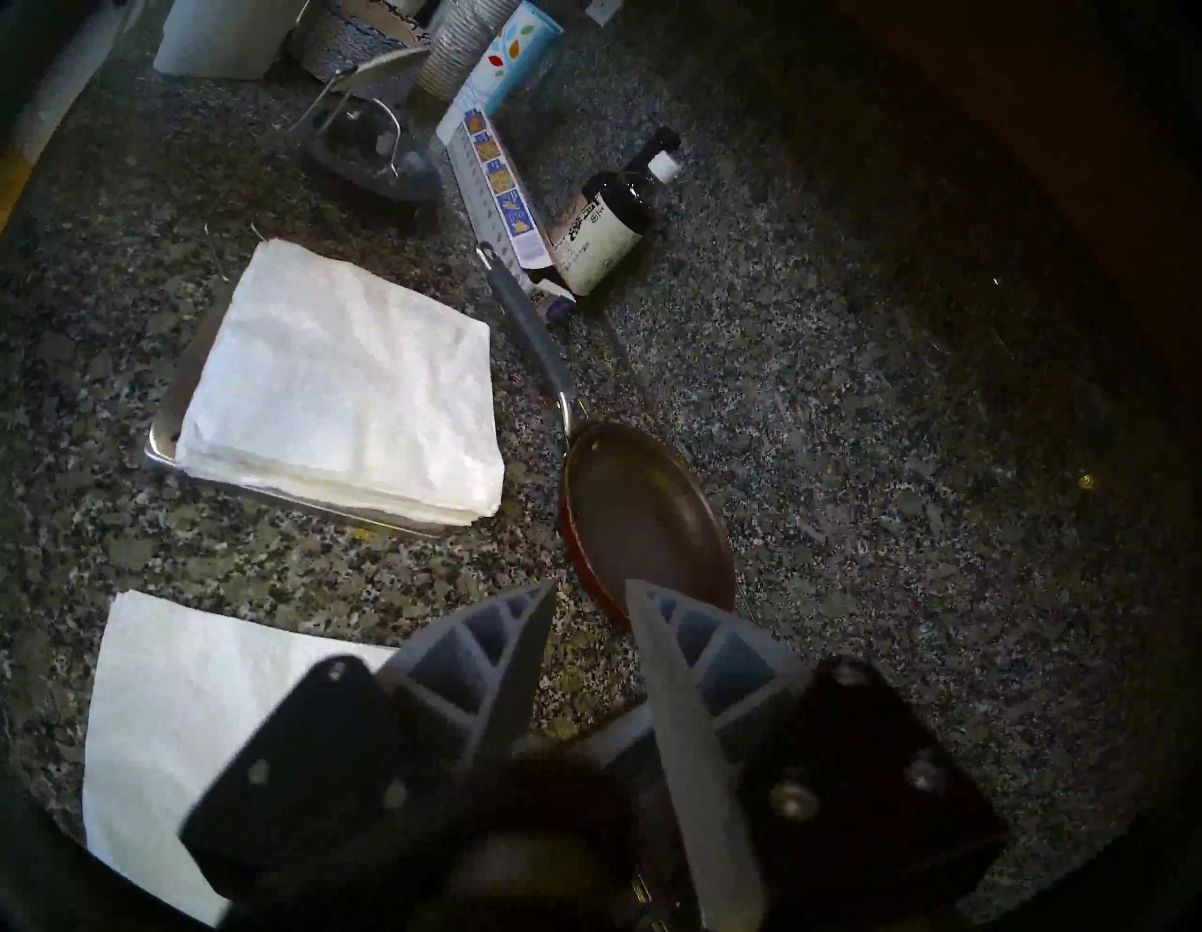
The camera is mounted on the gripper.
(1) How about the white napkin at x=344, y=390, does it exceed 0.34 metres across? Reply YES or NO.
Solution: NO
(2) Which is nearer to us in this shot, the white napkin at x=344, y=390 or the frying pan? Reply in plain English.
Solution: The white napkin is nearer the lens.
